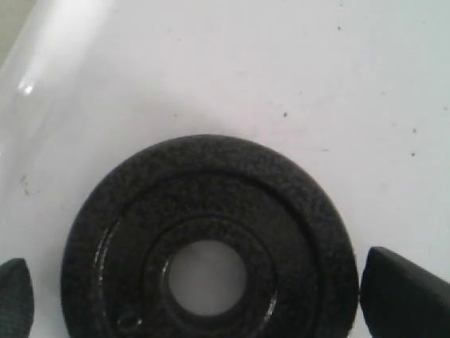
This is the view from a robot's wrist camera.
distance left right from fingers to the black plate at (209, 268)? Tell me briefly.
Roughly 5 millimeters to the right.
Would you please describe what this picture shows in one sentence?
A round black disc with a hole in its center sits on a speckled white surface, with dark gripper fingertips at the left and right edges.
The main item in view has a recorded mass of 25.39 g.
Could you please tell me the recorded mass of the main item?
Its recorded mass is 25.39 g.
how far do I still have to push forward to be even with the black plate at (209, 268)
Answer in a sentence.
I'd say 11 millimeters.
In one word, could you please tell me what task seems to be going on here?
Grasping
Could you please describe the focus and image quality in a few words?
Slightly soft and grainy
